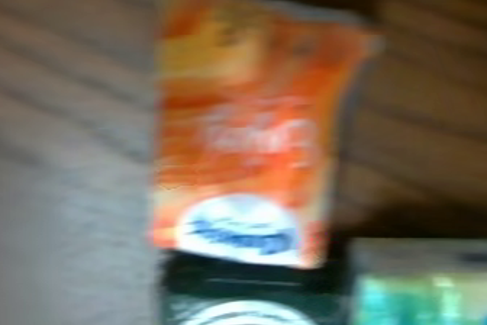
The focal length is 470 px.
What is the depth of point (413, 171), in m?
0.16
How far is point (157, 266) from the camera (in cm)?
17.5
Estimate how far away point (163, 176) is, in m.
0.13
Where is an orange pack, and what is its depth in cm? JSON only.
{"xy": [264, 57], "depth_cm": 11.4}
